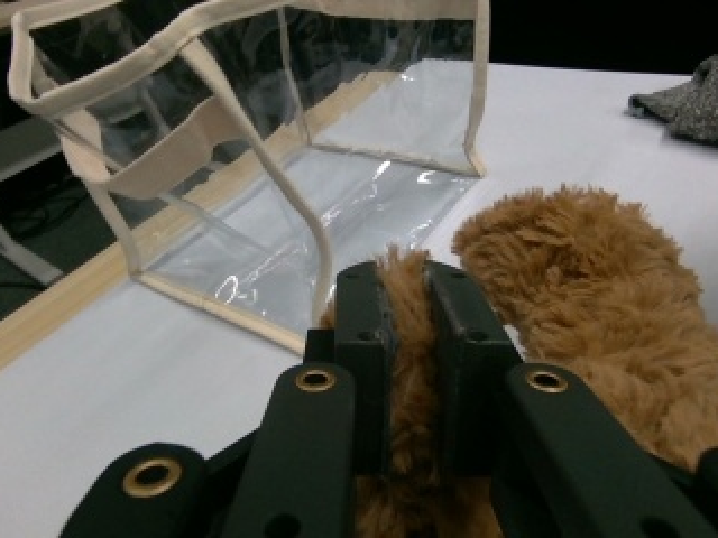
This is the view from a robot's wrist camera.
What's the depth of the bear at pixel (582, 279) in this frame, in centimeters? I'd estimate 16.9cm.
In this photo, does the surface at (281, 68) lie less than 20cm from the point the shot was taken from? No.
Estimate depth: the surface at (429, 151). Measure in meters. It's about 0.471m away.
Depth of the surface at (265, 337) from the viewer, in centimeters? 33.8cm or so.
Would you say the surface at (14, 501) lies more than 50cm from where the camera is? No.
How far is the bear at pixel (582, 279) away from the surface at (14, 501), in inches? Around 12.7in, point to point.
